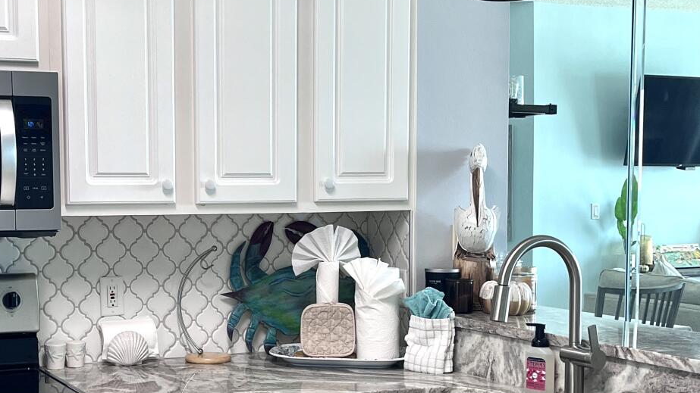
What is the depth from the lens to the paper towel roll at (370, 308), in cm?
353.5
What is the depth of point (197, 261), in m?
3.502
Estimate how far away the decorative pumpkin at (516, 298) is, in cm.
326.6
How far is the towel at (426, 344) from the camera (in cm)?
330.7
